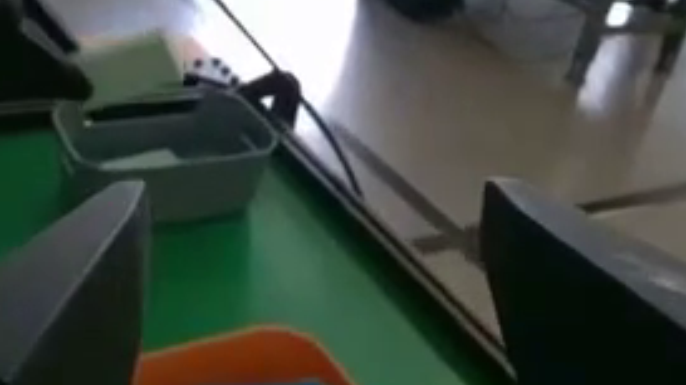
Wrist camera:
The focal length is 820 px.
1. is the surface at [428, 18] behind the surface at [79, 381] depth-wise
1: No
2: Yes
2: Yes
2. Estimate the distance from the camera to the surface at [471, 144].
1: 9 feet
2: 16 feet
3: 28 feet
4: 5 feet
1: 9 feet
3. What's the camera's distance to the surface at [438, 200]?
1: 4 feet
2: 8 feet
2: 8 feet
4. how far behind the surface at [481, 76], depth-wise, is the surface at [649, 46]? Report lengths in feet. A rough figure will do.
2 feet
